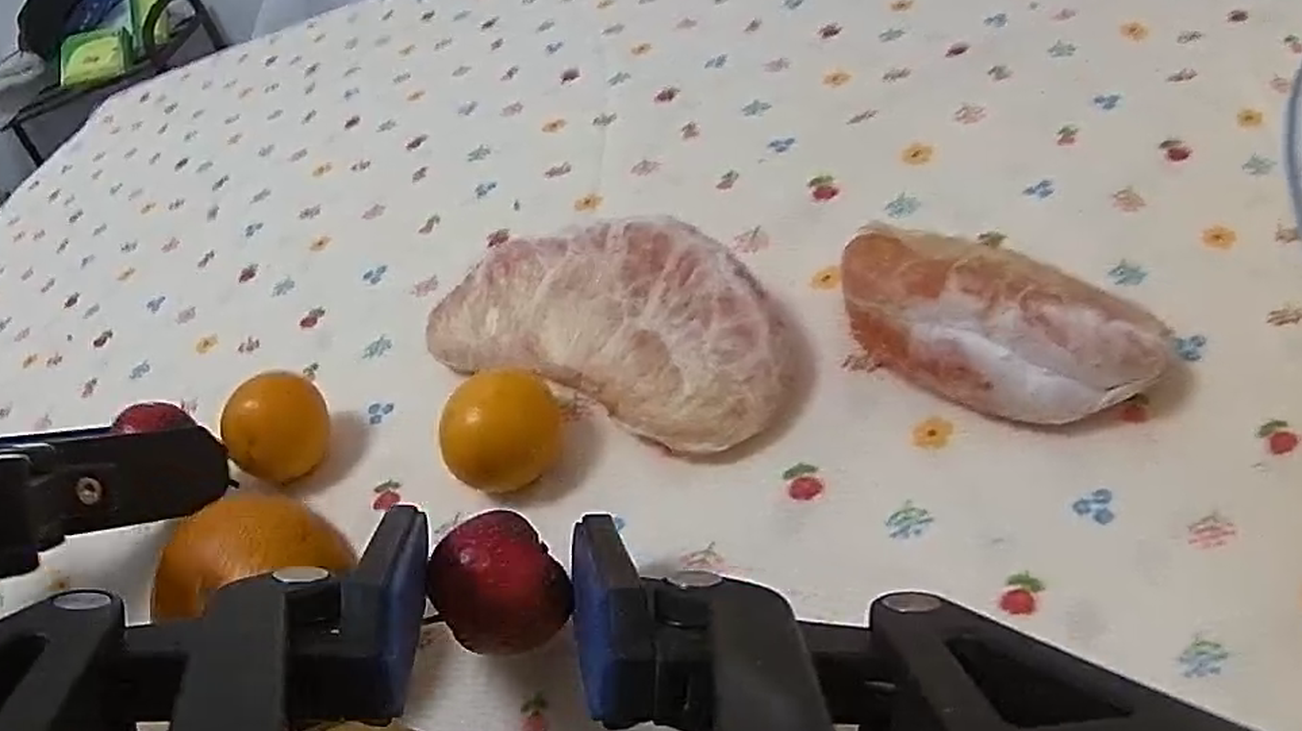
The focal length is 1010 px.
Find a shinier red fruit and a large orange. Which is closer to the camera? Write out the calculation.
Shinier red fruit: at (495, 584), depth ≈ 12.1 cm
Large orange: at (241, 535), depth ≈ 16.3 cm
Compare the depths: 12.1 < 16.3
Closer: shinier red fruit
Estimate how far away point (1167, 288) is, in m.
0.171
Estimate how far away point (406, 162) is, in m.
0.331
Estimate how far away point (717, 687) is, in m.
0.077
